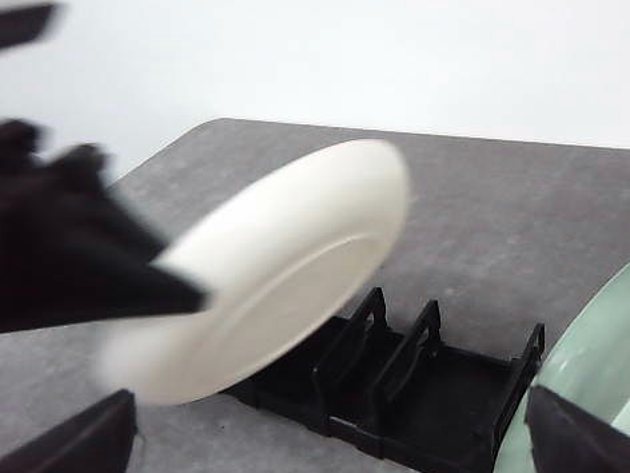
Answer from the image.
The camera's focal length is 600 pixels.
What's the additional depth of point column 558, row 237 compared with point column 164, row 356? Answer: Point column 558, row 237 is farther by 12.9in.
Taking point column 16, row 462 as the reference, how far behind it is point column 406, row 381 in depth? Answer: by 16.1in
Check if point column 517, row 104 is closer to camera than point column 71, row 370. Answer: no
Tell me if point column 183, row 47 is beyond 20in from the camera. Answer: yes
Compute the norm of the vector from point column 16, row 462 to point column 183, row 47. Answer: Roughly 41.7in.
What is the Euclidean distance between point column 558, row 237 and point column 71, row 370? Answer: They're about 21.2in apart.
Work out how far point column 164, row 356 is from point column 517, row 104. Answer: Looks like 24.4in.
